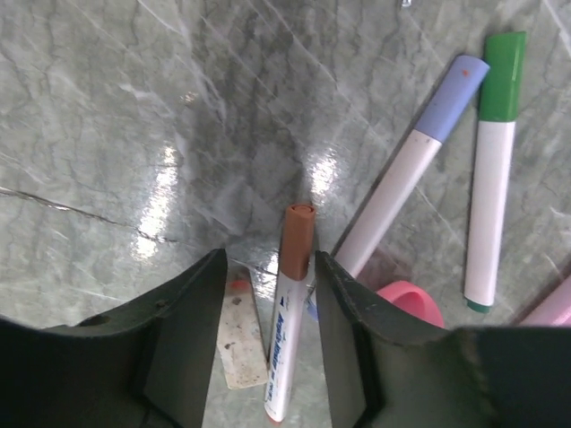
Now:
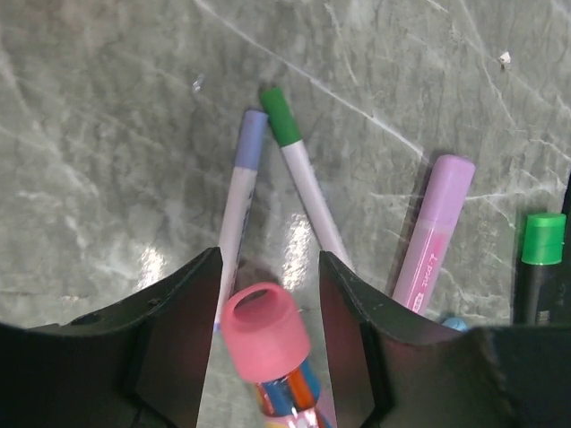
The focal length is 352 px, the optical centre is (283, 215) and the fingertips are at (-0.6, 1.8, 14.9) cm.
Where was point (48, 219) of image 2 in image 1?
[153, 132]
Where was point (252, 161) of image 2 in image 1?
[445, 131]
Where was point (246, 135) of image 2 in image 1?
[450, 92]
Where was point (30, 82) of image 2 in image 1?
out of view
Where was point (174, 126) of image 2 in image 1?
[355, 49]
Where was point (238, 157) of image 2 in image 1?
[425, 120]
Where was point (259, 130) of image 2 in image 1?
[472, 90]
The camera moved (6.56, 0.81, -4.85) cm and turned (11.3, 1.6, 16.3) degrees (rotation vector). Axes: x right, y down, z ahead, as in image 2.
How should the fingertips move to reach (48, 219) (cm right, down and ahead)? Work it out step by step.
Same point in image 1: (153, 132)
Lens distortion: small
Without the rotation = (153, 132) rotated by (-11.3, -1.6, -16.3) degrees = (136, 242)
Shift in x = 136 - 48 = 88 px
Pixels from centre = 136 - 283 = -147 px
Depth = (focal length · move right - pixels from centre · move ahead) / shift = (352 · 6.56 - (-147) · (-4.85)) / 88 = (2309.12 - 712.95) / 88 = 1596.17 / 88 = 18.1 cm
Right of the camera = (x - centre x) · depth / focal length = (48 - 283) · 18.1 / 352 = -12.1 cm
Down from the camera = (y - centre y) · depth / focal length = (219 - 215) · 18.1 / 352 = 0.2 cm
From the fingertips = (right, down, depth) - fingertips = (-12.1, 0.2, 18.1) - (-0.6, 1.8, 14.9) = (-11.5, -1.6, 3.2) cm
Would the fingertips close on that exact spot? no
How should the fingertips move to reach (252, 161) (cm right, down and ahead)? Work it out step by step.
Same point in image 1: (445, 131)
Lens distortion: small
Without the rotation = (445, 131) rotated by (-11.3, -1.6, -16.3) degrees = (409, 163)
Shift in x = 409 - 252 = 157 px
Pixels from centre = 409 - 283 = 126 px
Depth = (focal length · move right - pixels from centre · move ahead) / shift = (352 · 6.56 - 126 · (-4.85)) / 157 = (2309.12 - (-611.1)) / 157 = 2920.22 / 157 = 18.6 cm
Right of the camera = (x - centre x) · depth / focal length = (252 - 283) · 18.6 / 352 = -1.6 cm
Down from the camera = (y - centre y) · depth / focal length = (161 - 215) · 18.6 / 352 = -2.9 cm
From the fingertips = (right, down, depth) - fingertips = (-1.6, -2.9, 18.6) - (-0.6, 1.8, 14.9) = (-1.0, -4.7, 3.7) cm
Would the fingertips close on that exact spot? no
